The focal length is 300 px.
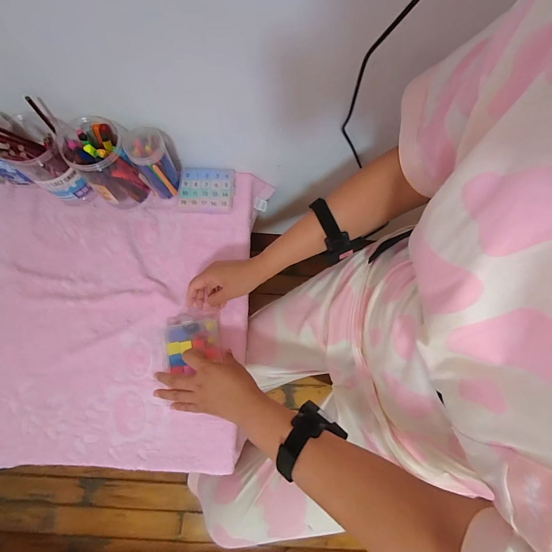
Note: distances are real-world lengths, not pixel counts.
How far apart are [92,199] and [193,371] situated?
1.453ft

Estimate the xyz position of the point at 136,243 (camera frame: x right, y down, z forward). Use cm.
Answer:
(-28.0, -6.6, 60.5)

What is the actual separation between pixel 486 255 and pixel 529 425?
0.378 ft

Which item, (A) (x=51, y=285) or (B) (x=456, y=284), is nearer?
(B) (x=456, y=284)

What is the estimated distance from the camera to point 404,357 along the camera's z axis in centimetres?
36.3

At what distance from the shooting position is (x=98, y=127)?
535 mm

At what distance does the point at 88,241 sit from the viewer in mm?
613

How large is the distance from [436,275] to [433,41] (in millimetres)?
315

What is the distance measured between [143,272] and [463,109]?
1.806ft

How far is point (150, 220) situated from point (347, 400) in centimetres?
50.9

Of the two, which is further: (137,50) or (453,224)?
(137,50)

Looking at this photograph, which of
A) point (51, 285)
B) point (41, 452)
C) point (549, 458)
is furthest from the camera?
point (51, 285)

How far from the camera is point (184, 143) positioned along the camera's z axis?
22.67 inches

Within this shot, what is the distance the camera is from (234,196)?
2.080 feet

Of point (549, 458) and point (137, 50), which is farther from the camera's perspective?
point (137, 50)

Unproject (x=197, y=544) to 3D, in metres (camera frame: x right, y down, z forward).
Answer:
(-0.240, 0.826, 0.925)

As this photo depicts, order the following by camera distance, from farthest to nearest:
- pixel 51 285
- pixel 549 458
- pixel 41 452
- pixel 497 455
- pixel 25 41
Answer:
pixel 51 285 > pixel 41 452 > pixel 25 41 > pixel 497 455 > pixel 549 458

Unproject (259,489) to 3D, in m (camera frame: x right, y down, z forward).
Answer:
(-0.027, 0.350, 0.494)

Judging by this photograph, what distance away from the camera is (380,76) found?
1.382 feet

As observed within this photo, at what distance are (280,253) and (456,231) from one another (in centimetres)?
27.4

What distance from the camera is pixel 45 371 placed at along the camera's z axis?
54.4 cm

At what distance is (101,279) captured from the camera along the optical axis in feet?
1.931

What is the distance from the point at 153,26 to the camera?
37.5 centimetres
